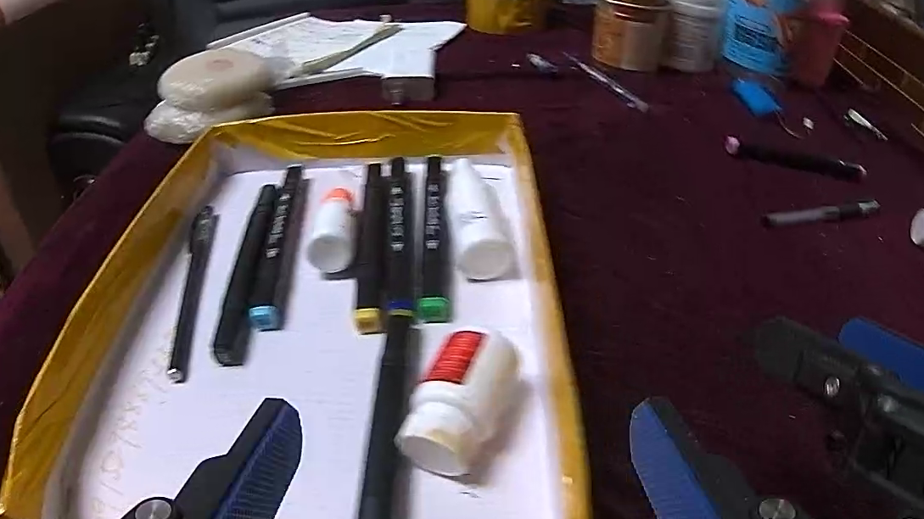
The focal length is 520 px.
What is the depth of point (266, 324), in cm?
24.9
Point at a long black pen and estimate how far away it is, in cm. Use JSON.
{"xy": [383, 473], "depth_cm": 18.8}
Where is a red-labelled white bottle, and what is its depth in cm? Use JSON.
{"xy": [462, 397], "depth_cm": 18.7}
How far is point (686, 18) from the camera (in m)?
0.50
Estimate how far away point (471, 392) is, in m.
0.19
